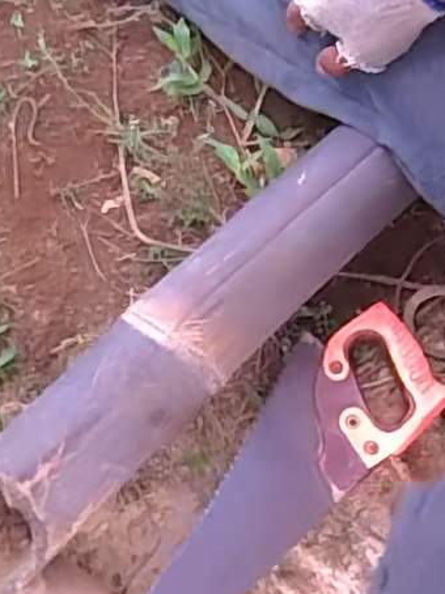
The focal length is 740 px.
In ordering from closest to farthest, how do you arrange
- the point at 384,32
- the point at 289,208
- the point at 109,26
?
the point at 384,32, the point at 289,208, the point at 109,26

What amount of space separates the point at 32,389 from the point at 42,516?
197mm

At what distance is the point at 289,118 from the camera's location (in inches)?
30.40

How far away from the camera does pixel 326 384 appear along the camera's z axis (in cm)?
66.1

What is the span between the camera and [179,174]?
0.763m

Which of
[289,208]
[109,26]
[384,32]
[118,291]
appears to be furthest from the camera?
[109,26]

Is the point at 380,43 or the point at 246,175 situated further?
the point at 246,175

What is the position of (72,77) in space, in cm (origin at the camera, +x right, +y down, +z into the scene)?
(-16.7, -24.5, 82.3)

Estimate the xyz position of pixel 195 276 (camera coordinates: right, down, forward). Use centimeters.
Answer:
(-2.1, -1.7, 60.6)

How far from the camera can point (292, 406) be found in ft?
2.149

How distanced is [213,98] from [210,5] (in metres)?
0.095

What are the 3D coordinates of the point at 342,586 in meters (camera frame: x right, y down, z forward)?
(0.103, 0.248, 0.645)

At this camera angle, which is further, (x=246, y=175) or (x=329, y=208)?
(x=246, y=175)

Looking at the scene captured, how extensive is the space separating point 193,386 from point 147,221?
0.225m

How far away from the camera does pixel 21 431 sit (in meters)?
0.585

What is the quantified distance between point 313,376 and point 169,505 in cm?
17.5

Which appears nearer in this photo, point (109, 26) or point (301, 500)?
point (301, 500)

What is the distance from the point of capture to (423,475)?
2.185 feet

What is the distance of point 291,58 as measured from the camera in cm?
68.5

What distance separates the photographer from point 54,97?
810 mm

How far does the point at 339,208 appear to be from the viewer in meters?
0.628

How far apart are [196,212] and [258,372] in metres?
0.174

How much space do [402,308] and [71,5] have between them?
1.681 feet
